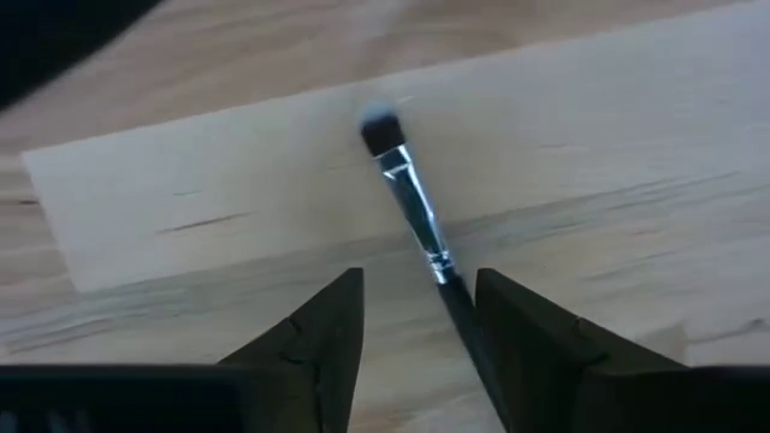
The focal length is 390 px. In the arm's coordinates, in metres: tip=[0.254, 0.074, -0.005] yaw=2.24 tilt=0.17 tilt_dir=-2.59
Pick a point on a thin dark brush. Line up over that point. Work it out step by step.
Thin dark brush: pixel (414, 211)
Going straight down, the gripper lands at: (419, 275)
Offset right in the image ≈ -0.002 m
Offset up in the image ≈ 0.020 m
Image right, in the arm's axes = (cos(yaw), sin(yaw)) = (cos(2.24), sin(2.24)) = (-0.620, 0.784)
Image up, in the arm's axes = (-sin(yaw), cos(yaw)) = (-0.784, -0.620)
Move = offset right * image right + offset up * image up = -0.002 * (-0.620, 0.784) + 0.020 * (-0.784, -0.620) = (-0.014, -0.014) m
Target = tip + move = (0.254, 0.074) + (-0.014, -0.014) = (0.240, 0.060) m
Distance to move = sqrt((-0.014)^2 + (-0.014)^2) = 0.01980 m
Lined up to begin with (within 0.02 m)? 0.01980 < 0.02, so yes
